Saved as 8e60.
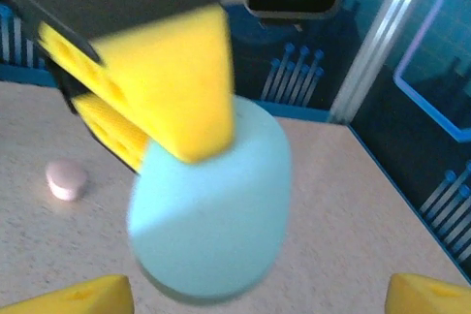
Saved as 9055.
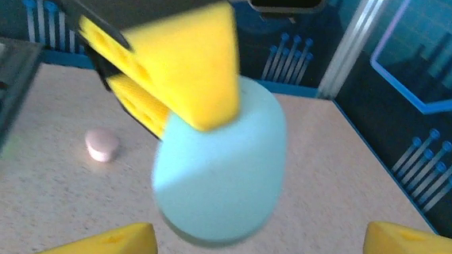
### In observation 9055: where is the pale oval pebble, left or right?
left

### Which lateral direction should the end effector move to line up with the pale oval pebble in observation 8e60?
left

